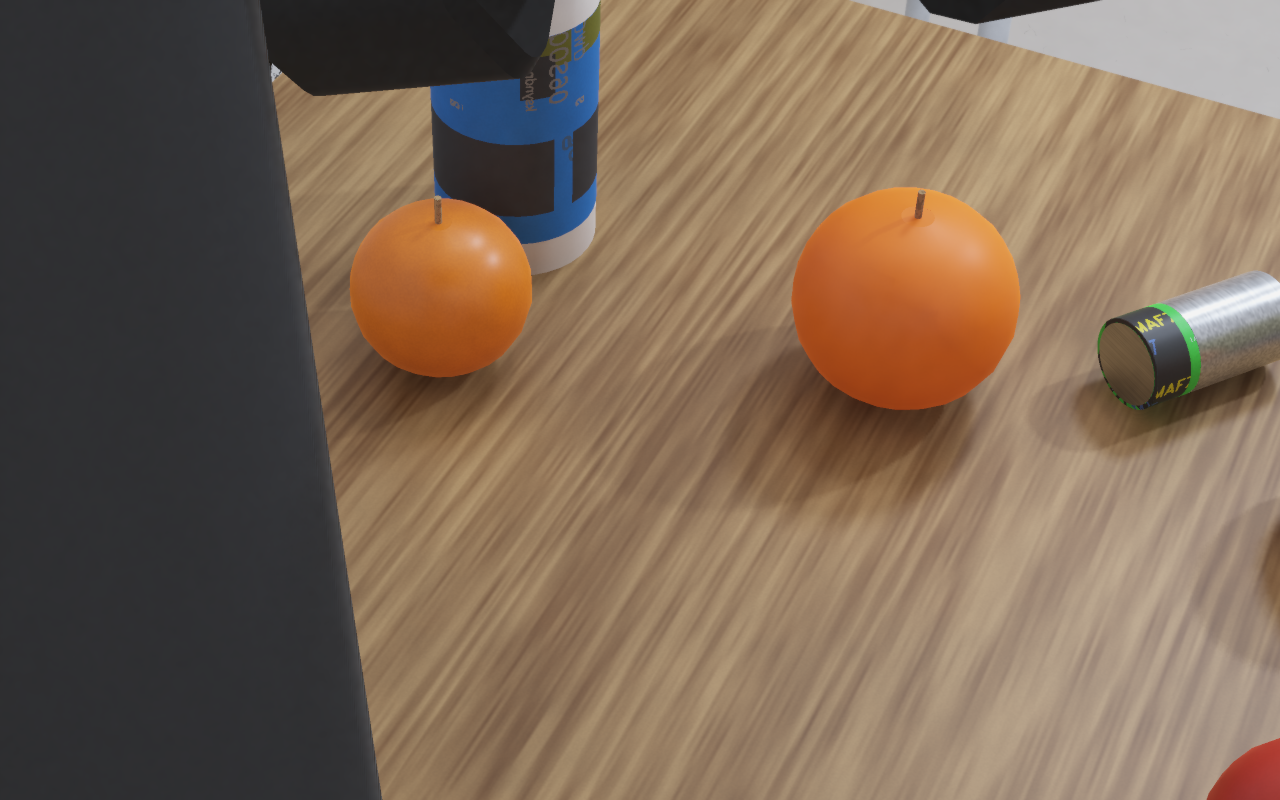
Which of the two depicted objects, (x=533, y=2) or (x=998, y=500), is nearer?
(x=533, y=2)

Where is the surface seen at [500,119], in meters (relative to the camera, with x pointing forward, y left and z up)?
(0.718, 0.048, 0.096)

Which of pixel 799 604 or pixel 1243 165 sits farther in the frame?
pixel 1243 165

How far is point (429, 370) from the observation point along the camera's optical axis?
2.306 ft

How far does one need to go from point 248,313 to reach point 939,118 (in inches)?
24.32

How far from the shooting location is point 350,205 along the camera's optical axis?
0.79m

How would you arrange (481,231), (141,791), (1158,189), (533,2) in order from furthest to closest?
(1158,189), (481,231), (533,2), (141,791)

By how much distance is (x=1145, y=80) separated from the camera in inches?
95.61

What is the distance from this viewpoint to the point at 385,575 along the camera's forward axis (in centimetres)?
65.7

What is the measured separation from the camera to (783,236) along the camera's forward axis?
2.584 feet

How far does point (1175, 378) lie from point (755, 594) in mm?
168

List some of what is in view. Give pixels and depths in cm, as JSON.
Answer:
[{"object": "battery", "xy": [1191, 340], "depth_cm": 70.7}]

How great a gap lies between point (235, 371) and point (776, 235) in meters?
0.54

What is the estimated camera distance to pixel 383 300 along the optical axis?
68.9cm

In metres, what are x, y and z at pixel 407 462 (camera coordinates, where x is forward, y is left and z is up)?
(0.693, 0.077, -0.021)

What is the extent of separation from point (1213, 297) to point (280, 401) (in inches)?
20.07

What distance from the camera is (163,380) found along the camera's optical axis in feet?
0.83

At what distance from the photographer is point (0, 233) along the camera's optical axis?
0.780ft
